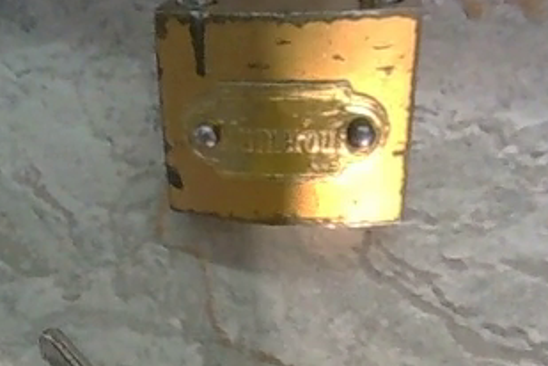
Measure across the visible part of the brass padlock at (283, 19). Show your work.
Actual size ≈ 2.9 cm
Edges: (155, 19), (419, 19)
Apparent size = 419 - 155 = 264 px
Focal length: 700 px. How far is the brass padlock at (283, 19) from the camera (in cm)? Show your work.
Depth = focal length · actual size / apparent size = 700 · 2.9 / 264 = 7.7 cm
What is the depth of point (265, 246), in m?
0.10
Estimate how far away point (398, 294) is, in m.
0.09
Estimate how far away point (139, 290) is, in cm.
10.0
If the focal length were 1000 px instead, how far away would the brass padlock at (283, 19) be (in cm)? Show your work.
Depth = focal length · actual size / apparent size = 1000 · 2.9 / 264 = 11.0 cm
